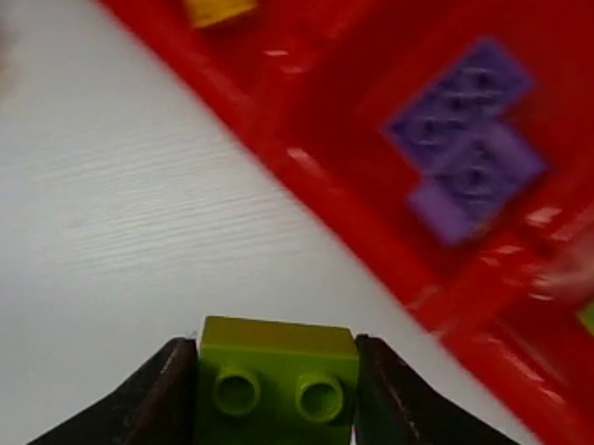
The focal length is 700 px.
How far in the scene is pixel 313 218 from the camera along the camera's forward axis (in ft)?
1.171

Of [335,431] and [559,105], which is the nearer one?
[335,431]

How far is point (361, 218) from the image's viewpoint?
30.7cm

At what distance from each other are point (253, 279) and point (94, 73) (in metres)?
0.153

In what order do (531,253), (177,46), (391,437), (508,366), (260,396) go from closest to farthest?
(391,437) → (260,396) → (531,253) → (508,366) → (177,46)

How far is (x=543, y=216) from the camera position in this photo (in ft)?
0.841

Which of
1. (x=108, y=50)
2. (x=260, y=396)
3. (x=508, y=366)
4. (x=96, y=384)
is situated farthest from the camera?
(x=108, y=50)

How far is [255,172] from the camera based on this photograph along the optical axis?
368mm

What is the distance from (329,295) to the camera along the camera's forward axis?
35.0 cm

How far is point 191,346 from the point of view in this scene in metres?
0.138

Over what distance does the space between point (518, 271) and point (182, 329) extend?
7.23 inches

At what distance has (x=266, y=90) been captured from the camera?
301 millimetres

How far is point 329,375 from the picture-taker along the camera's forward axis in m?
0.131

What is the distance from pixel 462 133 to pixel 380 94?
0.162 ft

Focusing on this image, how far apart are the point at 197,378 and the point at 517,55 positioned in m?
0.265

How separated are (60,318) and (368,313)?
0.568 ft

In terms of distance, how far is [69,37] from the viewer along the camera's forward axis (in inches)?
15.97

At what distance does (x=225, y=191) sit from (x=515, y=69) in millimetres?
155

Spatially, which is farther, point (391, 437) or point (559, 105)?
point (559, 105)

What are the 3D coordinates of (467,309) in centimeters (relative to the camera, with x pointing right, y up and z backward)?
(6.8, -3.5, -28.0)

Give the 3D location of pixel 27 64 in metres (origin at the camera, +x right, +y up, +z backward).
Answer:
(-0.160, 0.094, -0.411)

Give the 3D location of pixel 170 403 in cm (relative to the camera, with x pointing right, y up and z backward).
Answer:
(-2.1, -2.9, -11.1)
